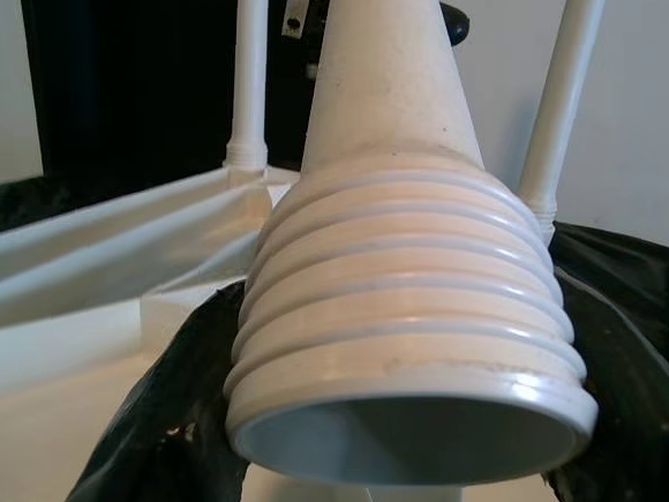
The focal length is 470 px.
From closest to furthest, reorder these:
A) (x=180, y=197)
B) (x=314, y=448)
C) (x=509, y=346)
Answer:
(x=509, y=346)
(x=314, y=448)
(x=180, y=197)

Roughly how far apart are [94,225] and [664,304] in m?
0.395

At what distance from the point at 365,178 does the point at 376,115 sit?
18mm

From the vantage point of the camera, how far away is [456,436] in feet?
0.245

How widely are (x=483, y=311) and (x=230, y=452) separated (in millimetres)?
40

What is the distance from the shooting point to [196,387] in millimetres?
63

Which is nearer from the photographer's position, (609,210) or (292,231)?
(292,231)

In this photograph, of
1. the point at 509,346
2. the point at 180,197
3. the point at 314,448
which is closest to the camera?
the point at 509,346

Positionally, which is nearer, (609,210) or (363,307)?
(363,307)

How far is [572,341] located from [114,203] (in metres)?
0.326

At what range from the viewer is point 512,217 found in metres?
0.067

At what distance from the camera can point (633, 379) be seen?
6.0 cm

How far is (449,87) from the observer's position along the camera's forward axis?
0.083 meters

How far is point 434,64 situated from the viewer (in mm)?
85

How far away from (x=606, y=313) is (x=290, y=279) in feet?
0.154

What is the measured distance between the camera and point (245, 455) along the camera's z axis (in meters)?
0.066

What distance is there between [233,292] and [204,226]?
0.901 ft

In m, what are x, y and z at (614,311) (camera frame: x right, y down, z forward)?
(0.042, 0.009, 0.069)

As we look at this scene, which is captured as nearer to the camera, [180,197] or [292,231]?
[292,231]

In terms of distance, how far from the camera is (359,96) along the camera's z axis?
8.0cm

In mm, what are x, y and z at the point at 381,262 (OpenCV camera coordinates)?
(6, 1, 57)

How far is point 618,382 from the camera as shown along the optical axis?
61 millimetres

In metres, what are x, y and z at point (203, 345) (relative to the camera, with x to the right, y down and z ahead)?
(-0.019, 0.014, 0.069)
